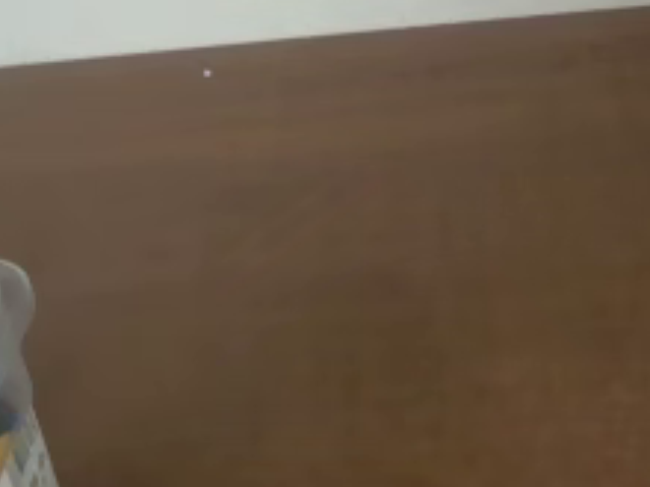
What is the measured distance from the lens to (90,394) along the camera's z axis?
0.372 meters

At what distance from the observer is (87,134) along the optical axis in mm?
555

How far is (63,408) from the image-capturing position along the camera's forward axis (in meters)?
0.367

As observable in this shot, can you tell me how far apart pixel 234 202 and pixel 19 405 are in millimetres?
215

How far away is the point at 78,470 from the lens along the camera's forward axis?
34.1cm

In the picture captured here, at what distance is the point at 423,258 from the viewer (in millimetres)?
409

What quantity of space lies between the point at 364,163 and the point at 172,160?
0.105 meters

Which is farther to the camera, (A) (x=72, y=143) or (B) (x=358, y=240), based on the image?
(A) (x=72, y=143)

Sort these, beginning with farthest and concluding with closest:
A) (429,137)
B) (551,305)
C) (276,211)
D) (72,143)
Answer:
(72,143)
(429,137)
(276,211)
(551,305)

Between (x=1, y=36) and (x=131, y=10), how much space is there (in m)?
0.093

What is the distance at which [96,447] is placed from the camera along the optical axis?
34.9cm

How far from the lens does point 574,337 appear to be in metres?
0.356

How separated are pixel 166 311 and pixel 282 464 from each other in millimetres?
103

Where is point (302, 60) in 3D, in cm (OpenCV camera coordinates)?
(-1.3, -11.6, 59.8)

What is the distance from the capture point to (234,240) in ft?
1.453

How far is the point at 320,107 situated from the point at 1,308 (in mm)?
307

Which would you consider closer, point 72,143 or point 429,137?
point 429,137

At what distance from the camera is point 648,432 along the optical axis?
1.033ft

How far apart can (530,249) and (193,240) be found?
0.502ft

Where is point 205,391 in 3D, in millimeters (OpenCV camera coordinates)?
(-43, 53, 364)

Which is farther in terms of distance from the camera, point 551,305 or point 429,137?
point 429,137

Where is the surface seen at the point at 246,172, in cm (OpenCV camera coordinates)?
(-3.8, -3.7, 49.0)

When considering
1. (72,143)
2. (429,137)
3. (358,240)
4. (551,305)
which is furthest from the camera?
(72,143)
